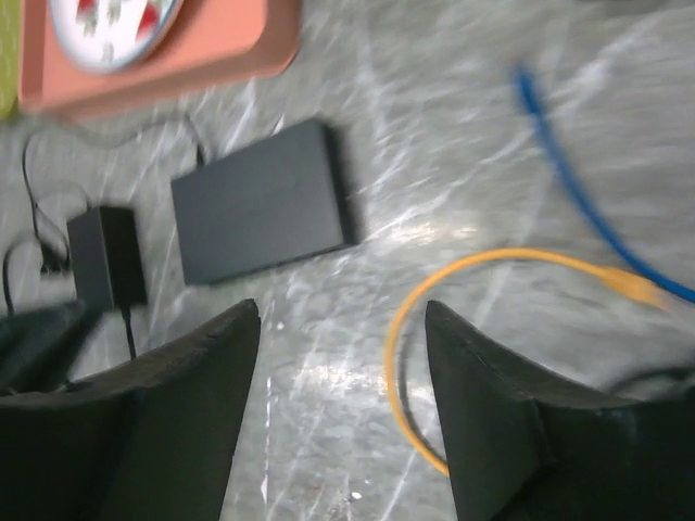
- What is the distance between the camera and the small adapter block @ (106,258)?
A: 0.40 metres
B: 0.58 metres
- A
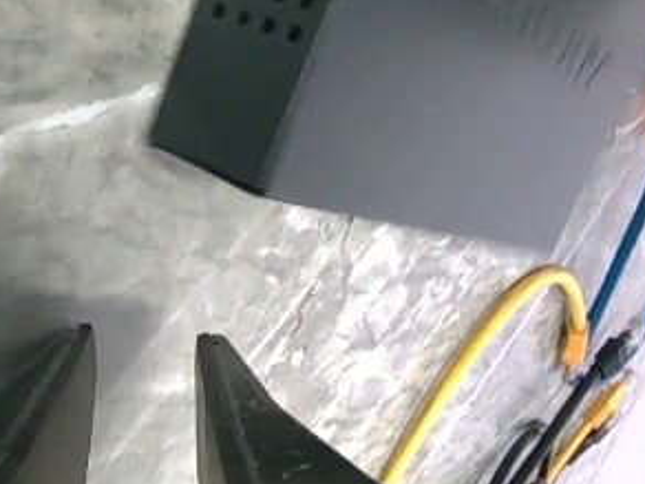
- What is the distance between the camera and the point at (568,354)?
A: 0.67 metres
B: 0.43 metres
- B
